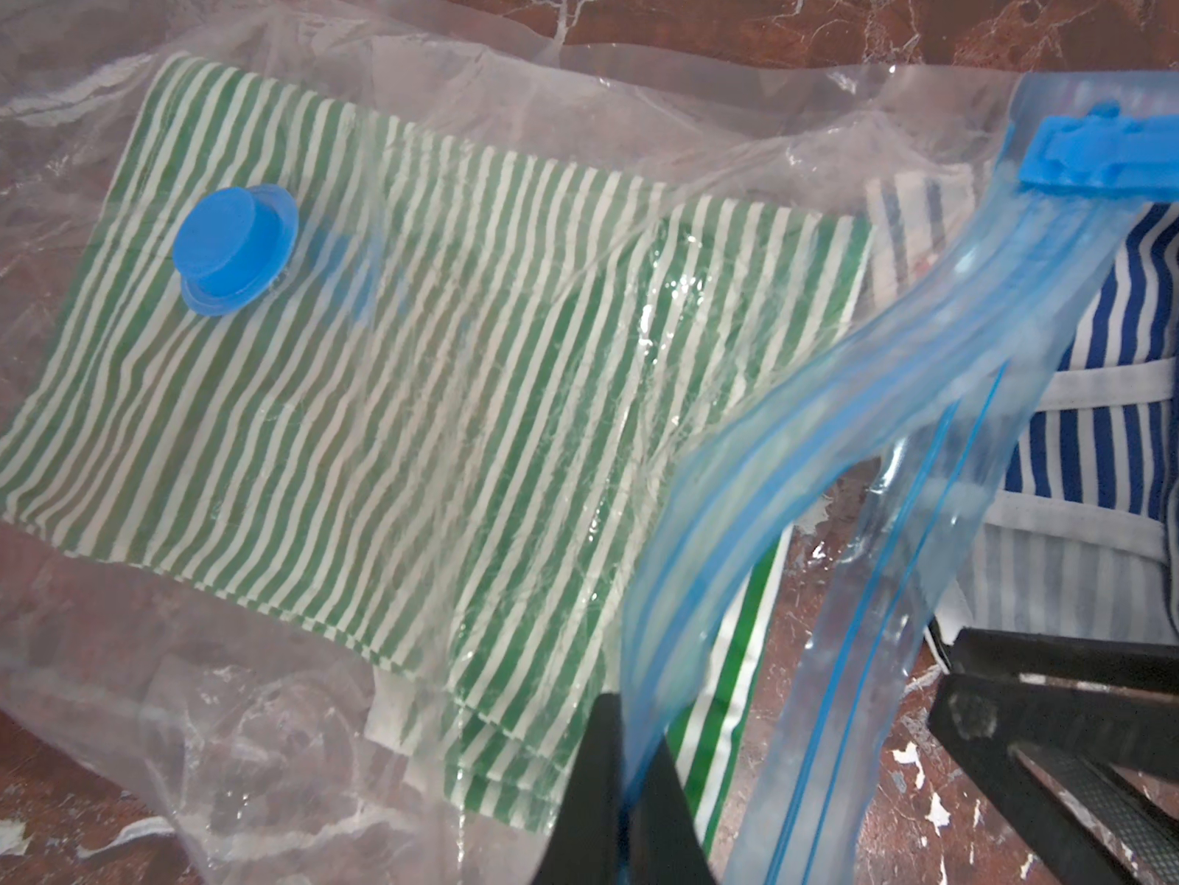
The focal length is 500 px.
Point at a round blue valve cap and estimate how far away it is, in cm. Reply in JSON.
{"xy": [233, 244], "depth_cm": 18.4}
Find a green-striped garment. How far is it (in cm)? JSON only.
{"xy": [385, 456], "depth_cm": 18.7}
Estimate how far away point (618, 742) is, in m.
0.08
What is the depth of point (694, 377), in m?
0.18
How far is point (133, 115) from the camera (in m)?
0.21
